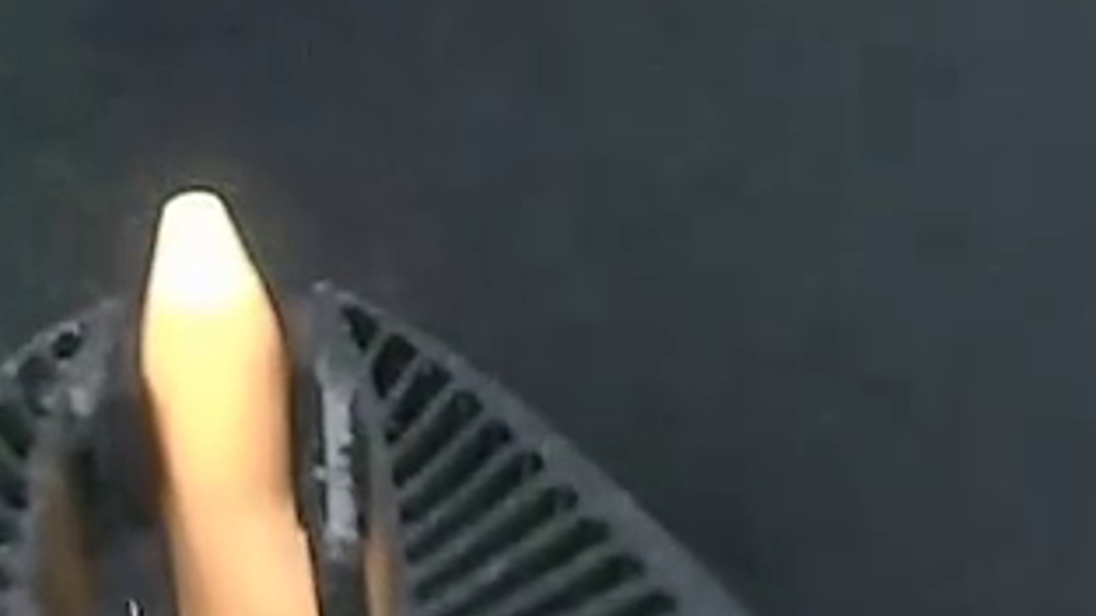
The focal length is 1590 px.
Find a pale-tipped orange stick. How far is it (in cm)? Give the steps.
Location: (218, 379)
Edge pixels: (180, 603), (312, 583)
Apparent size = √((312 - 180)² + (603 - 583)²) = 134 px
Physical size ≈ 1.1 cm
Depth = focal length · physical size / apparent size = 1590 · 1.1 / 134 = 13.1 cm
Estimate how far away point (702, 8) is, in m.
0.275
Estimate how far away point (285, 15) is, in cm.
24.8
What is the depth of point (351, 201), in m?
0.237
